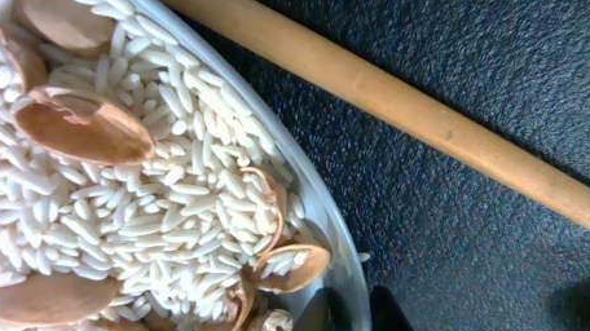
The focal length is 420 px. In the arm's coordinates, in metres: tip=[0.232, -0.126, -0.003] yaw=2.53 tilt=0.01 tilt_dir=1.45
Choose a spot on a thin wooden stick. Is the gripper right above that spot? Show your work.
Thin wooden stick: pixel (259, 29)
Going straight down, the gripper lands at: (353, 308)
Gap right in the picture ≈ -0.017 m
Gap up in the picture ≈ 0.060 m
Picture right, in the arm's axes = (cos(yaw), sin(yaw)) = (cos(2.53), sin(2.53)) = (-0.819, 0.574)
Picture up, in the arm's axes = (-sin(yaw), cos(yaw)) = (-0.574, -0.819)
Move = gap right * picture right + gap up * picture up = -0.017 * (-0.819, 0.574) + 0.060 * (-0.574, -0.819) = (-0.021, -0.059) m
Target = tip + move = (0.232, -0.126) + (-0.021, -0.059) = (0.211, -0.185) m
Distance to move = sqrt((-0.021)^2 + (-0.059)^2) = 0.063 m
Lined up (within 0.02 m)? 0.063 >= 0.02, so no
